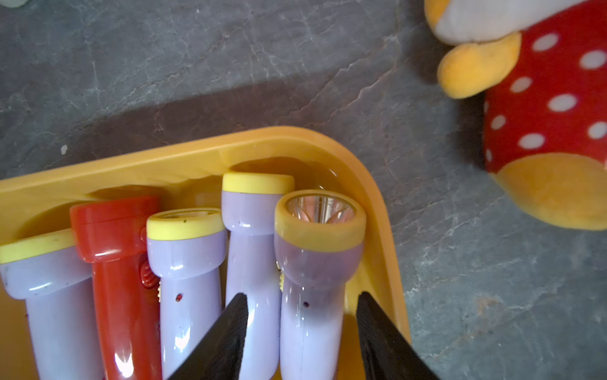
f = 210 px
[request] Where's the orange storage box at 178,172 relative to the claw, left or right? Tell me briefly.
[reply] The lateral correction needed for the orange storage box at 178,172 is to the left.
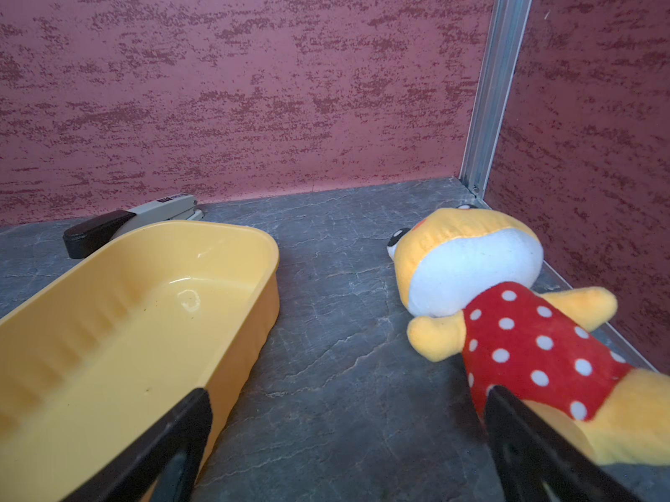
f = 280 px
[request] Where's the orange plush toy at 631,415 relative to the claw, left or right? Tell me briefly.
[reply] The lateral correction needed for the orange plush toy at 631,415 is to the right.
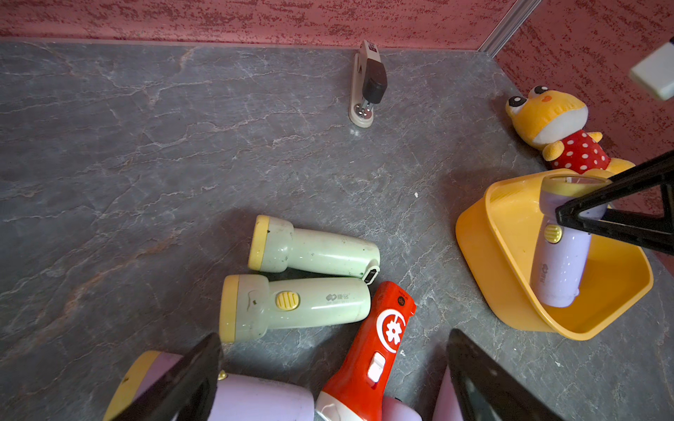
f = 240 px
[request] Where's the orange-yellow plastic tub at 602,300 relative to the claw, left or right? Tell me briefly.
[reply] The lateral correction needed for the orange-yellow plastic tub at 602,300 is to the right.
